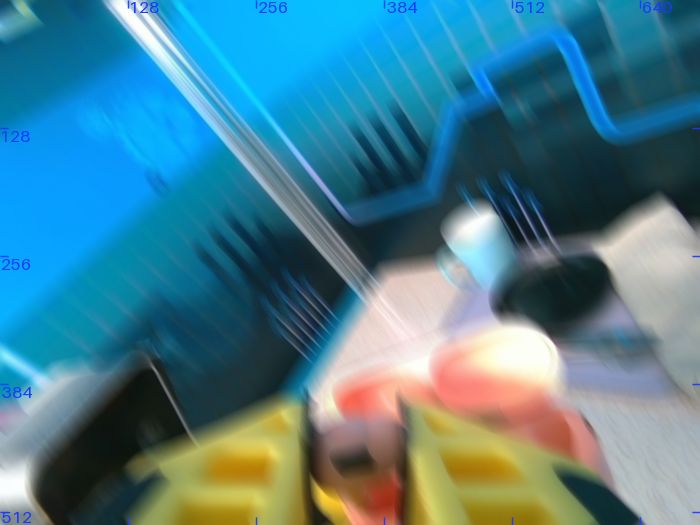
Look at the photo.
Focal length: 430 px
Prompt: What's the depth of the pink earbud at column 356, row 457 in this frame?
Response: 3 inches

